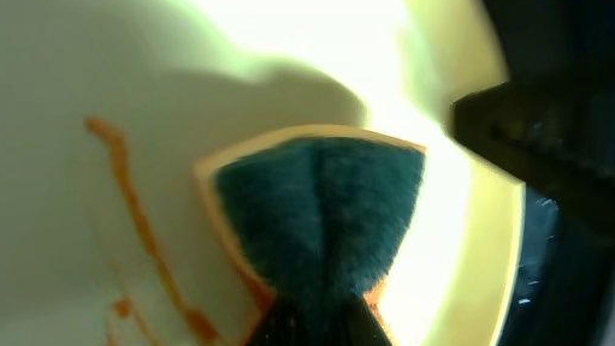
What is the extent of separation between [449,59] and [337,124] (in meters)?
0.05

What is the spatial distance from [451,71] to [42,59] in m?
0.12

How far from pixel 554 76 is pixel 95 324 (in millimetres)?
130

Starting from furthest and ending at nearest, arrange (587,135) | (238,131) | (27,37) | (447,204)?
(587,135) → (447,204) → (238,131) → (27,37)

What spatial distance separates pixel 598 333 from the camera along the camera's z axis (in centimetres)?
18.4

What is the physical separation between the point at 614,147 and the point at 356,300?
181 mm

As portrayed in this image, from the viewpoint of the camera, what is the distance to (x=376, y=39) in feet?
0.39

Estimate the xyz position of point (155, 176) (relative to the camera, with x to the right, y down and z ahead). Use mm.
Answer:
(-36, 1, 93)

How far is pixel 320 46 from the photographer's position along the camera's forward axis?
0.11 metres

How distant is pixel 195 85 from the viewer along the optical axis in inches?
3.84

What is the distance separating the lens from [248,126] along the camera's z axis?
0.10 meters

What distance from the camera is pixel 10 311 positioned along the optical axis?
0.08 metres

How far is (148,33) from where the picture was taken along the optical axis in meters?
0.09

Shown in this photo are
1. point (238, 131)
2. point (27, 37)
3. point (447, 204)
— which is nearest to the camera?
point (27, 37)

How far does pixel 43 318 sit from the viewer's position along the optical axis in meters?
0.09

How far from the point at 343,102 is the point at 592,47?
0.498 ft

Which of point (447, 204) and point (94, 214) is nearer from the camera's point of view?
point (94, 214)

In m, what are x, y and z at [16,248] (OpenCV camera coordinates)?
(-0.060, 0.016, 0.082)

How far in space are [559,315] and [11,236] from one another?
211mm

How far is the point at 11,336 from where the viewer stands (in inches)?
3.25

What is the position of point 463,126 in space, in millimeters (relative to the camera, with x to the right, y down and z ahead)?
(52, -15, 128)

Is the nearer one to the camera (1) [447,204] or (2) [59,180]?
(2) [59,180]

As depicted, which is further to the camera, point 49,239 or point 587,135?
point 587,135
